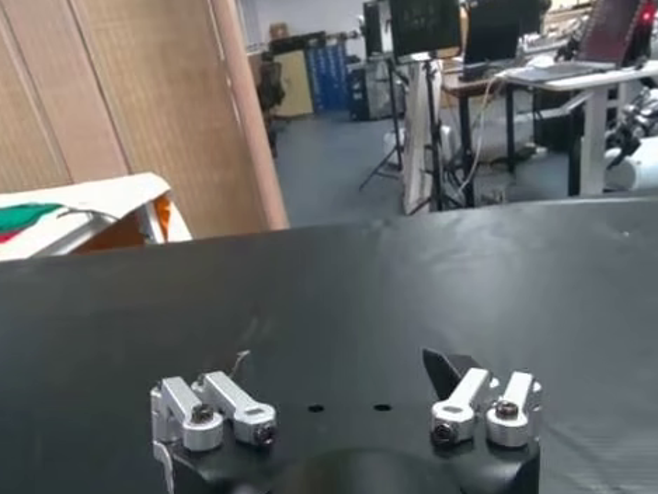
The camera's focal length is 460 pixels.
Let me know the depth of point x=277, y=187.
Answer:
1.67 metres
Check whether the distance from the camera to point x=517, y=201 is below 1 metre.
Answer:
no
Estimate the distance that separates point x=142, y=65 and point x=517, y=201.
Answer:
2.16 metres
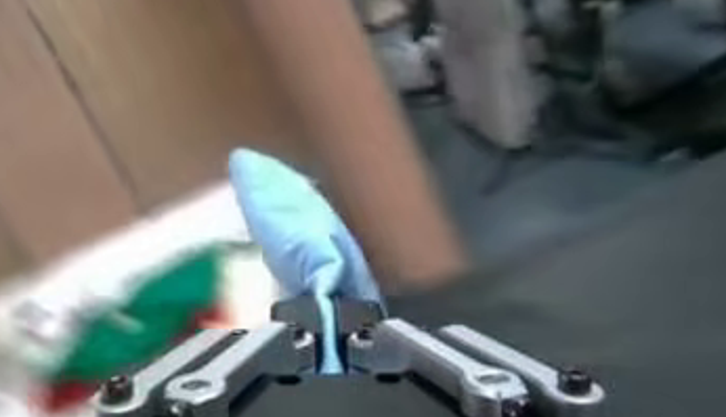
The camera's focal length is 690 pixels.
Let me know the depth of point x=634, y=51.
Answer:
3.17 metres
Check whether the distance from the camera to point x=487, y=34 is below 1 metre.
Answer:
no
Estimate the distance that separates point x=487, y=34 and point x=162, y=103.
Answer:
1.35 metres
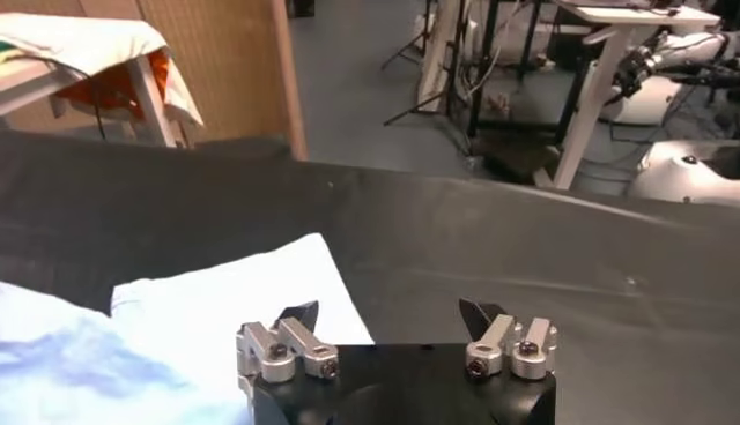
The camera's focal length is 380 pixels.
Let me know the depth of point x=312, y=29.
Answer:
4.01 metres
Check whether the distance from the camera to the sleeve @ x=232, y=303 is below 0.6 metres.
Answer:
yes
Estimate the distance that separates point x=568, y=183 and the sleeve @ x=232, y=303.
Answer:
1.57 metres
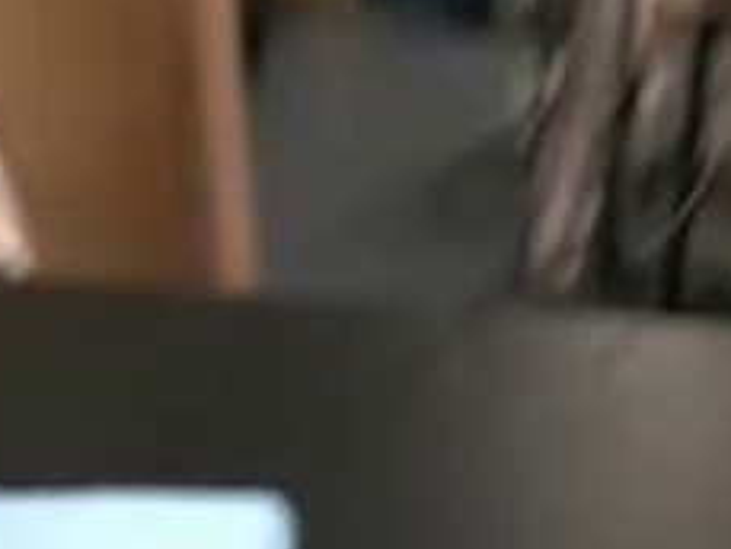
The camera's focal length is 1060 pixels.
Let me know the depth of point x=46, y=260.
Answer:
2.06 metres
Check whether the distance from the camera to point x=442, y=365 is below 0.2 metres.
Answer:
no
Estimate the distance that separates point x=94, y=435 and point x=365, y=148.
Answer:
3.64 metres
